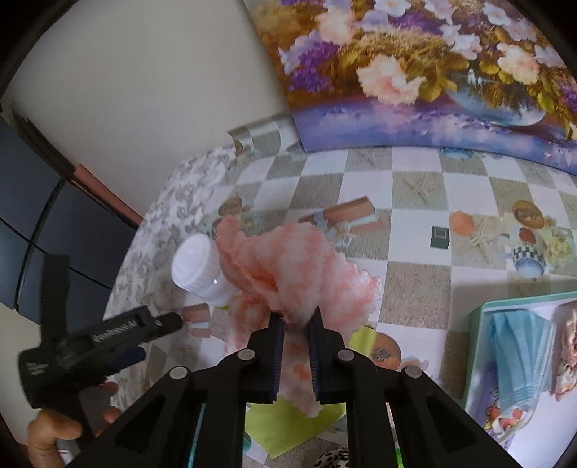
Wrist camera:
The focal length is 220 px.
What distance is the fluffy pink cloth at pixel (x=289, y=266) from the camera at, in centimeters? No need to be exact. 12 centimeters
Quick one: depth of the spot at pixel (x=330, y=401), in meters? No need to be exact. 0.06 meters
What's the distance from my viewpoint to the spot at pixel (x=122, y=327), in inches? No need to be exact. 4 inches
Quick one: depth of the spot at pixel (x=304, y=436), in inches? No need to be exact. 6 inches
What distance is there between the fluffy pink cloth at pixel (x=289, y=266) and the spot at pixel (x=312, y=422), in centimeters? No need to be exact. 16 centimeters
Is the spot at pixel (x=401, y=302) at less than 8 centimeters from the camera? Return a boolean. false
